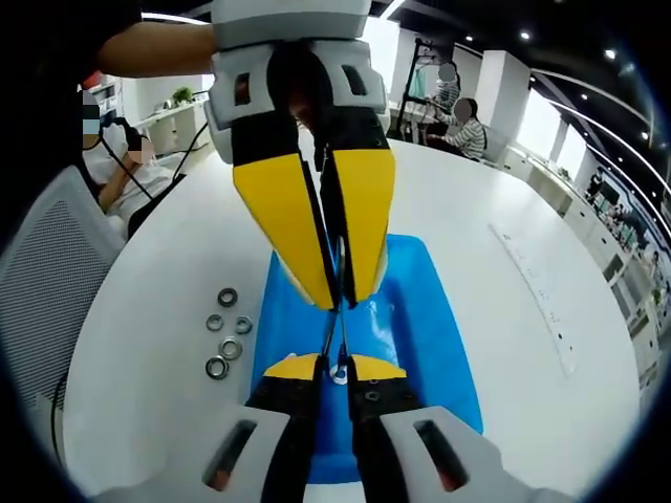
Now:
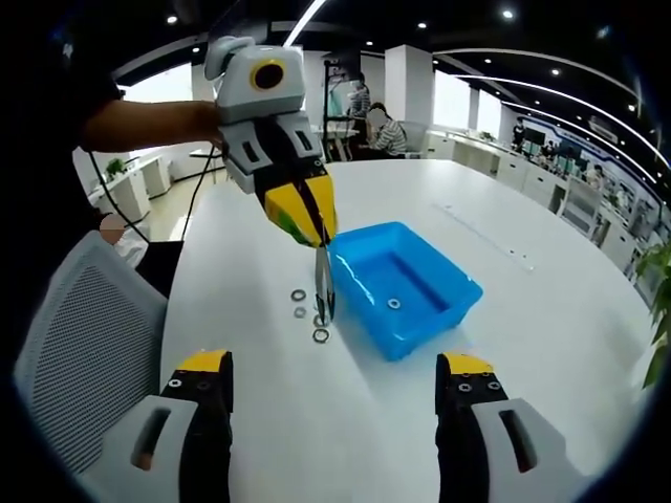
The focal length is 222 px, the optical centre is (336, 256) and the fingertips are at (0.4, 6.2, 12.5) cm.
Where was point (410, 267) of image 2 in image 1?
[406, 312]
